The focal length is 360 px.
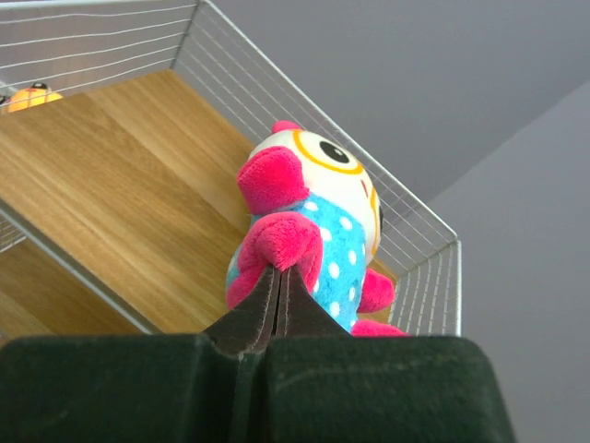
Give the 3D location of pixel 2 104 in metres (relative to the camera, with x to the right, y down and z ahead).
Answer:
(-0.168, -0.067, 0.204)

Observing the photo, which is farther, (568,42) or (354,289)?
(568,42)

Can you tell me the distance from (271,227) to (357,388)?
10.3 centimetres

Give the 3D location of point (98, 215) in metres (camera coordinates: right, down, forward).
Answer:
(-0.115, -0.005, 0.207)

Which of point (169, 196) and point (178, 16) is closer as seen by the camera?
point (169, 196)

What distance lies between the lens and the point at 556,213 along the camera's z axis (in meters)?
0.53

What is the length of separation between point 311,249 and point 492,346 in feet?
1.68

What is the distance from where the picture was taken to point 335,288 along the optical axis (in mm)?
148

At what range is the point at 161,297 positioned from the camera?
0.20 metres

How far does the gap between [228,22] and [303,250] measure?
0.24m

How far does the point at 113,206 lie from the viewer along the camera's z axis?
8.53 inches

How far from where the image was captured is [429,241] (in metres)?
0.32

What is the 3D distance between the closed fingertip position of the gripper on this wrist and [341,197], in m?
0.05

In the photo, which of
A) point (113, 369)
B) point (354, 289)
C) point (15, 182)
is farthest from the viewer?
point (15, 182)

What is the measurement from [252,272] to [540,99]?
67.5 cm

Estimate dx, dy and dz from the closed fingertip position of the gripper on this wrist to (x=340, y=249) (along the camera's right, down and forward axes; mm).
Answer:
(25, -8, 10)

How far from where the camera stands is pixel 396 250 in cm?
33.9

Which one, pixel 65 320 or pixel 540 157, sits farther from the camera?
pixel 540 157

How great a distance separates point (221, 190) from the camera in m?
0.28

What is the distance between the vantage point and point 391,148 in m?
0.70

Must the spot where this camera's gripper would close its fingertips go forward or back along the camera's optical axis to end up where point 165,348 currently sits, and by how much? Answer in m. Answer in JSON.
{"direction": "back", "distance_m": 0.116}

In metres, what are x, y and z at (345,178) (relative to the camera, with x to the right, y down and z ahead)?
(0.025, -0.023, 0.188)

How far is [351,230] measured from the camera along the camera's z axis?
170mm

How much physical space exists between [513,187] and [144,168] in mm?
605

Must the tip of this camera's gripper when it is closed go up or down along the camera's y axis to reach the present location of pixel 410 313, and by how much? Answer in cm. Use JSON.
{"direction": "down", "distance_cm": 5.3}

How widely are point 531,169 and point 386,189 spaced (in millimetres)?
436

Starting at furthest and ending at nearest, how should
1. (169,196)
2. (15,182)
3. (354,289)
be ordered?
(169,196), (15,182), (354,289)
